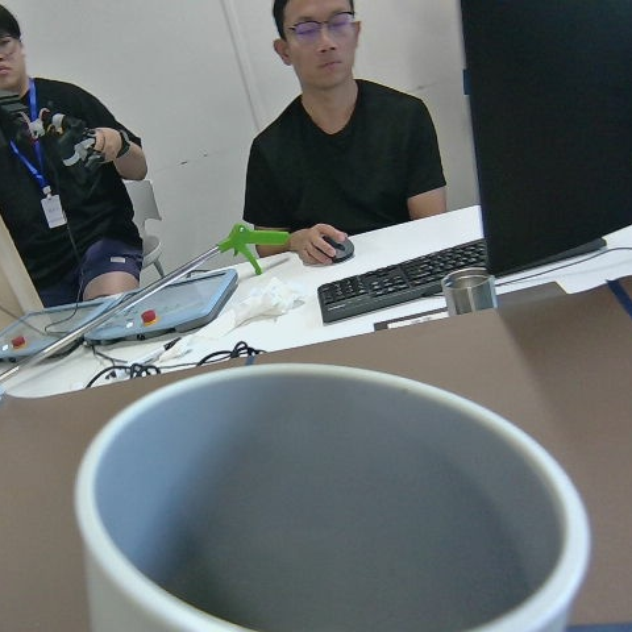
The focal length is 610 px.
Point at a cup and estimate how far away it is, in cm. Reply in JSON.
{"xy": [277, 497], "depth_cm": 15.1}
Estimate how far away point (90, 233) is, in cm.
181.5
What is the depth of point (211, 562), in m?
0.15
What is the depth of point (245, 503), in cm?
15.1
